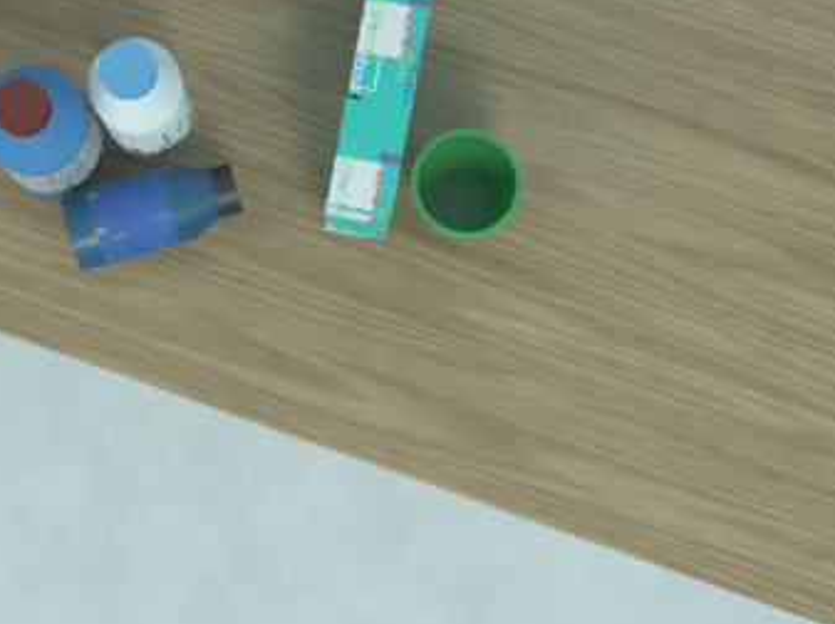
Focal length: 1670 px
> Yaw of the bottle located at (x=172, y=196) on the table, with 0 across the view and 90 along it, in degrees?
16
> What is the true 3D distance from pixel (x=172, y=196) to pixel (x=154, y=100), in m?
0.074
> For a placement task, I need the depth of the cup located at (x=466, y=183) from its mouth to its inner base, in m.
0.061
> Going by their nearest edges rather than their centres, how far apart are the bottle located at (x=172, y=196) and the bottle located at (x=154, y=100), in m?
0.011
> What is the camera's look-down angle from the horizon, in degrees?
84
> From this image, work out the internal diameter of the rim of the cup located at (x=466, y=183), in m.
0.055
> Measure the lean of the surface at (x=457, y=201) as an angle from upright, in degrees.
90
